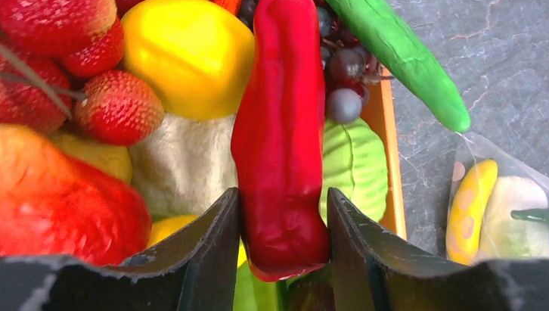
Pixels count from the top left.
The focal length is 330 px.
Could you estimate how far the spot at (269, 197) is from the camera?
13.1 cm
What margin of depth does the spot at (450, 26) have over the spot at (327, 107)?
26.2 cm
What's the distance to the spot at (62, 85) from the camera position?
14.6 cm
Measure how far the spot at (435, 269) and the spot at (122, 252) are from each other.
11.4 cm
